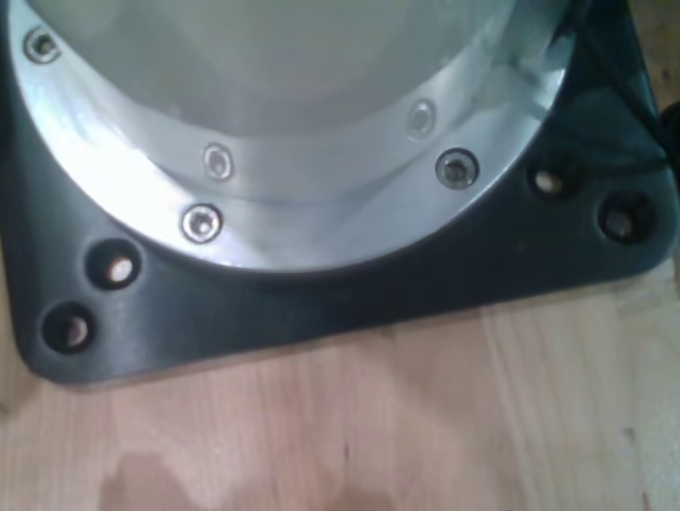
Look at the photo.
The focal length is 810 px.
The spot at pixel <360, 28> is 0.07 m above the table.
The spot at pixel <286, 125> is 0.05 m above the table.
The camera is 0.18 m above the table.
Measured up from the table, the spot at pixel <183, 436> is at 0.00 m.
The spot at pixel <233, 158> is 0.03 m above the table.
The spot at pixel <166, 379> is 0.00 m above the table.
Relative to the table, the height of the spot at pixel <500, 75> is 0.02 m.
